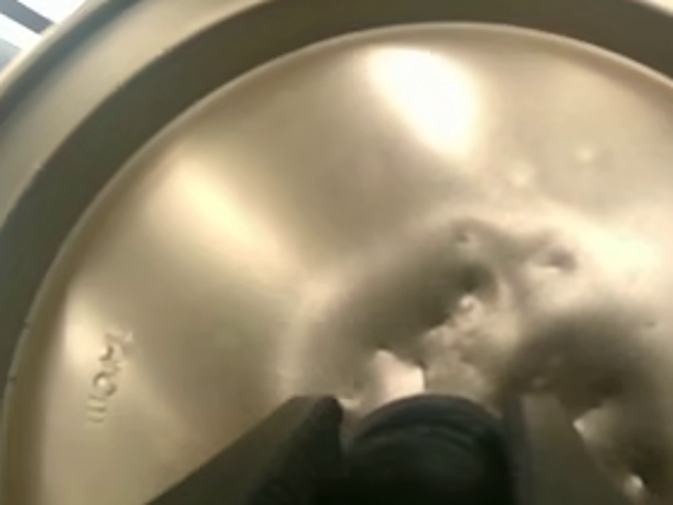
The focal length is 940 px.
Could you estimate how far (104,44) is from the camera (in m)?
0.149

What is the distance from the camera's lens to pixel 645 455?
13.5 cm

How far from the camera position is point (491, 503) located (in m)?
0.116

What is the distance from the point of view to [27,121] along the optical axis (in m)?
0.150

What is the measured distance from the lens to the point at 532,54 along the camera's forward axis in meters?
0.143
